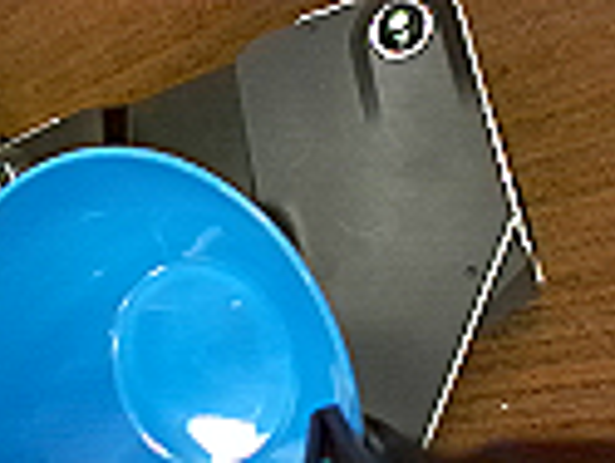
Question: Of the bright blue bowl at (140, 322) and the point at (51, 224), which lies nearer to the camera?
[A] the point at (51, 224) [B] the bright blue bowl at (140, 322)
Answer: A

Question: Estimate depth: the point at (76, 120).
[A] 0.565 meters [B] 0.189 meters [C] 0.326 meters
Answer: A

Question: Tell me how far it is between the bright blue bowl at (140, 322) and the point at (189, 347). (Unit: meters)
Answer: 0.027 meters.

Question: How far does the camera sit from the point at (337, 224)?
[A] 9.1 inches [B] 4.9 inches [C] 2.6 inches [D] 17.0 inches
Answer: D

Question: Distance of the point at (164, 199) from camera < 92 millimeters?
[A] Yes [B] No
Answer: B

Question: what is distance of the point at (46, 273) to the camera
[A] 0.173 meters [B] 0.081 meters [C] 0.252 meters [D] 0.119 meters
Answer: A

